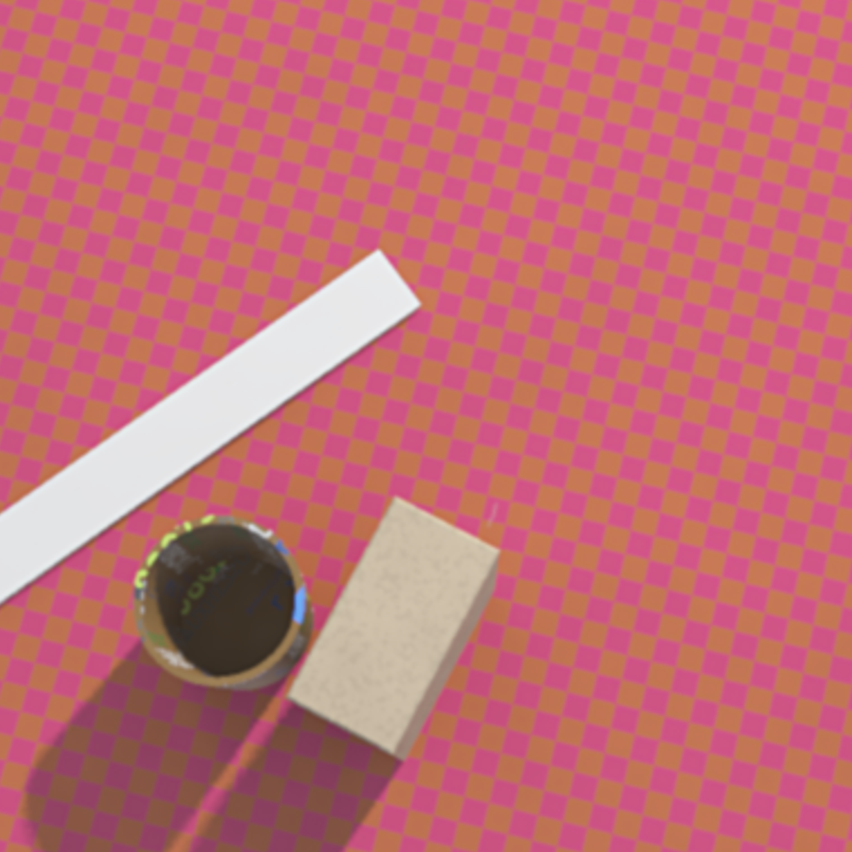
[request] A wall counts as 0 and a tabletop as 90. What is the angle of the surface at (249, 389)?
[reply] 90°
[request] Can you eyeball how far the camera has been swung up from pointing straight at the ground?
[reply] 14°
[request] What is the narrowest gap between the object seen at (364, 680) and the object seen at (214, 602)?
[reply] 1 centimetre
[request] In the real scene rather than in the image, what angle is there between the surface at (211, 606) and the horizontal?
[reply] 0°
